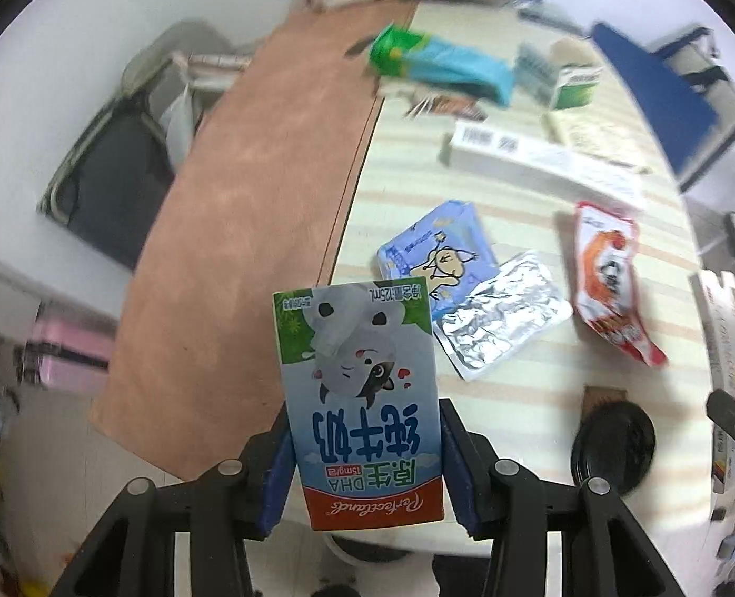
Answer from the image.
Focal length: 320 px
**What distance is the striped table at (523, 401) from the camera at? (in cm) Just the number.**
27.7

**Now find how far the blue wrapper at (436, 251) is from the striped table at (523, 401). (in cm) Just the number.**
17.1

**What's the distance from my viewpoint to the blue wrapper at (436, 251)? (in cm) Just the number.**
31.5

**Find the distance between the small milk carton at (359, 396) and the camera. (in cm) Just the number.**
9.5

**Quick one: depth of the brown board at (249, 227)? (in cm) Just the number.**
39.7

**Compare the depth of the surface at (545, 280) and the surface at (287, 209). Which is farther?**
surface at (287, 209)

**Are the camera and the silver foil pack at (504, 314) separated by more than 10 cm? (Y/N)**
Y.

**Depth-wise, which is further back, the surface at (509, 469) or the surface at (149, 391)?**
surface at (149, 391)

